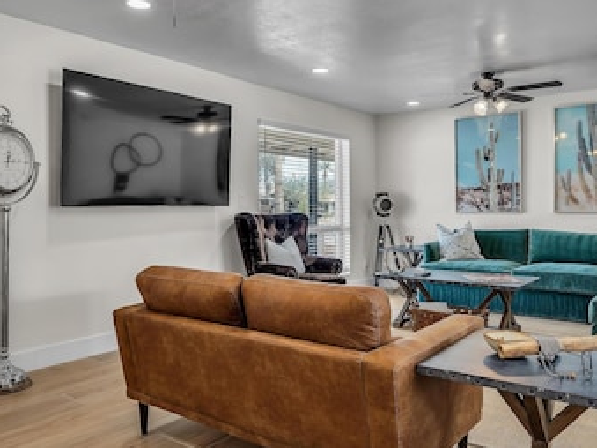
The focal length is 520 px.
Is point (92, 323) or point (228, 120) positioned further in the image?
point (228, 120)

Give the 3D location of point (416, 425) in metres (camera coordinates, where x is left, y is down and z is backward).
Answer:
(-0.41, 0.70, -1.84)

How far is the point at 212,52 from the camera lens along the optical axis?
14.1 ft

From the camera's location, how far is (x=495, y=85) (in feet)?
15.6

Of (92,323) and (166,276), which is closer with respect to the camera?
(166,276)

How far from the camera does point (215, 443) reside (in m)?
2.58

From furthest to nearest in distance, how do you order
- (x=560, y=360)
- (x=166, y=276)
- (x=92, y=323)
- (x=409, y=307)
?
(x=409, y=307) > (x=92, y=323) > (x=166, y=276) > (x=560, y=360)

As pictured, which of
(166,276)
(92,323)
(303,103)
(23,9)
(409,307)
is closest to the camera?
(166,276)

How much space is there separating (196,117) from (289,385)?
323 centimetres

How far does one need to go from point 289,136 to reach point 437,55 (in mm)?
2163

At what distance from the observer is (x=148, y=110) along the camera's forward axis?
425cm

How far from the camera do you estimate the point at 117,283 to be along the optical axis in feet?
13.9

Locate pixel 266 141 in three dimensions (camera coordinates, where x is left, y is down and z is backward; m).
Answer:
(0.35, -0.91, -5.75)

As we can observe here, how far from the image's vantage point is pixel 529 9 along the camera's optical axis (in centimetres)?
335

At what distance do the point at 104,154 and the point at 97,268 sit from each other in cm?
90

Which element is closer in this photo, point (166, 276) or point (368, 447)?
point (368, 447)

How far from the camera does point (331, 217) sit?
682cm

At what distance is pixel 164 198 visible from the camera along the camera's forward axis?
4.46 metres

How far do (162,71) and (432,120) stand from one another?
3.85 m

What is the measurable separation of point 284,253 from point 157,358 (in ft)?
8.71

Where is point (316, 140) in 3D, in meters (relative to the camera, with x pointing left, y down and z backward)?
(-0.22, -1.06, -6.53)

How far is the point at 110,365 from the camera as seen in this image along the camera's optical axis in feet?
12.6

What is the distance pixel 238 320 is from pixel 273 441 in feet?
1.66
